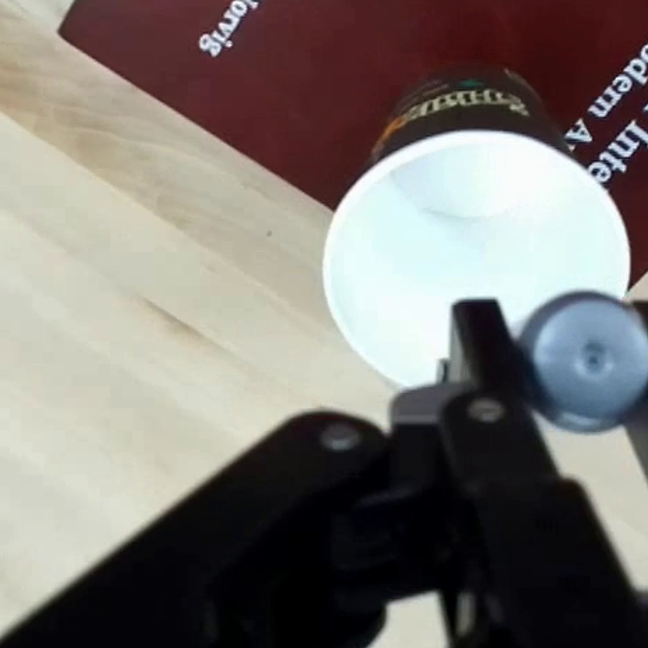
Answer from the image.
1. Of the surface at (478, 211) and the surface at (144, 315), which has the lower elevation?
The surface at (144, 315).
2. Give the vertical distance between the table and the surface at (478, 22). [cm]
3.6 cm.
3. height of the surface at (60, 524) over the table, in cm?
0.0 cm.
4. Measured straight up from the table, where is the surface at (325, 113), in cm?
3.4 cm.
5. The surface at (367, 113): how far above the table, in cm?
3.4 cm.
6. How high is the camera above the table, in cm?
39.9 cm.
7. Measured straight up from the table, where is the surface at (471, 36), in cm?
3.5 cm.
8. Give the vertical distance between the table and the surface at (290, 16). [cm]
3.5 cm.
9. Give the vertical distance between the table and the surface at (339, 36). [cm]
3.5 cm.
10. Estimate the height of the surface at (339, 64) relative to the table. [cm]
3.5 cm.
